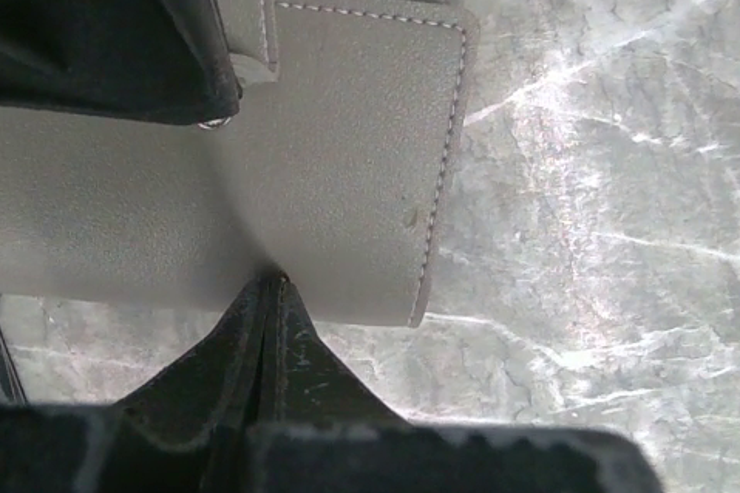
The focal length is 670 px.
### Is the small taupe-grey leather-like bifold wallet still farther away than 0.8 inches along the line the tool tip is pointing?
Nope.

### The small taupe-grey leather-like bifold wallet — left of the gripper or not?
Yep.

